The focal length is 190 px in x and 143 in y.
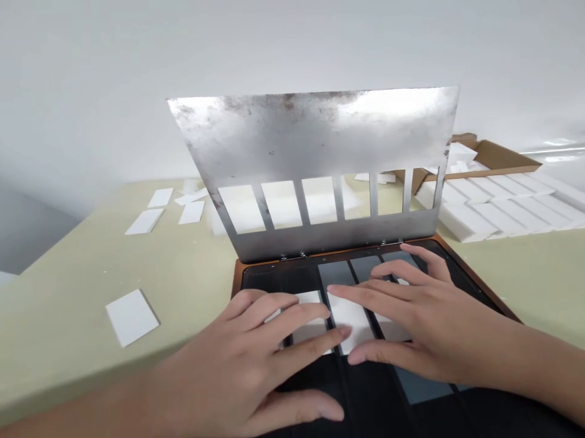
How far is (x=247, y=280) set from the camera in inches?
10.39

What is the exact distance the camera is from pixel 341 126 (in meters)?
0.193

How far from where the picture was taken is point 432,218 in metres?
0.247

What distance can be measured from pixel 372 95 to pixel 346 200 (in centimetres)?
14.3

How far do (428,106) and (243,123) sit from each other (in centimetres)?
19.3

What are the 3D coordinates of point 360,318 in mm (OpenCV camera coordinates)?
(74, 145, 202)

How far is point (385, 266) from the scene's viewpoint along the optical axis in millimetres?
190

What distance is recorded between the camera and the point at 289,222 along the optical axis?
24.6 cm

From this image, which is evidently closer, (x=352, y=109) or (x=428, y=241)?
(x=352, y=109)

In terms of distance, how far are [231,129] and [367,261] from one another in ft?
0.845

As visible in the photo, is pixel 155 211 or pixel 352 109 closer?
pixel 352 109

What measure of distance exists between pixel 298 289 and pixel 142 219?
35.4 cm

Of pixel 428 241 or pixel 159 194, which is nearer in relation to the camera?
pixel 428 241

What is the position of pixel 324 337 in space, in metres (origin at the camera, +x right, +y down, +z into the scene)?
(0.030, 0.149, 0.180)

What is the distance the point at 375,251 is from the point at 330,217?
0.100 metres

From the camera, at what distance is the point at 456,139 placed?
0.400m

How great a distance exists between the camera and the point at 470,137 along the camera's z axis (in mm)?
399

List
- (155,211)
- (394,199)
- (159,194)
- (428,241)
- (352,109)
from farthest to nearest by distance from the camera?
(159,194) > (155,211) > (428,241) > (394,199) > (352,109)

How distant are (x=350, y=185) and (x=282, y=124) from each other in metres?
0.110

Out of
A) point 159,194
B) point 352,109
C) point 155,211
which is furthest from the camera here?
point 159,194

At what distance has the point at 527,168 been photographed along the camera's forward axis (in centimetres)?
30.1

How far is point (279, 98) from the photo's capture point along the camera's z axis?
183 millimetres

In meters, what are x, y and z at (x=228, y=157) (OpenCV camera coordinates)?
(-0.063, -0.082, 0.209)
